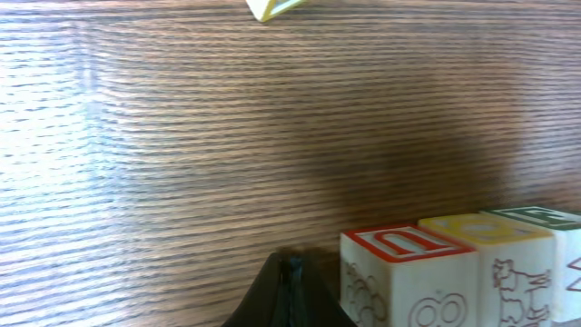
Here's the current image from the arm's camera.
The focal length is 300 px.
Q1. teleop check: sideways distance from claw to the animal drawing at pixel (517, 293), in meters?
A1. Right by 0.068 meters.

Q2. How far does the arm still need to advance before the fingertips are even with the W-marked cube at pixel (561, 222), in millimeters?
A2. 11 millimeters.

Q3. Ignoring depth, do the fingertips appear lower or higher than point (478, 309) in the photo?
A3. Higher.

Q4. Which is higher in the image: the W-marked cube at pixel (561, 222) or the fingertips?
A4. The W-marked cube at pixel (561, 222).

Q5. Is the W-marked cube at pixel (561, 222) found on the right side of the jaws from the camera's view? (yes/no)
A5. Yes.

